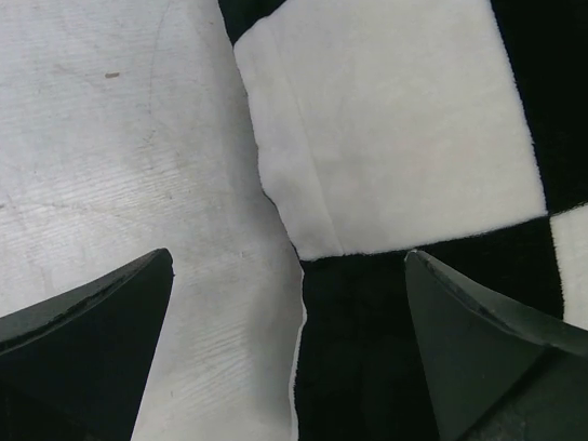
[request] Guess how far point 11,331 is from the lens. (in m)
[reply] 0.080
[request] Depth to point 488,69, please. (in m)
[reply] 0.197
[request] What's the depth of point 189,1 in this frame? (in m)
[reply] 0.342
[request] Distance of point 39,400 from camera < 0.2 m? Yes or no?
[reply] yes
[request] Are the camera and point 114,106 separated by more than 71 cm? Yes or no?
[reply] no
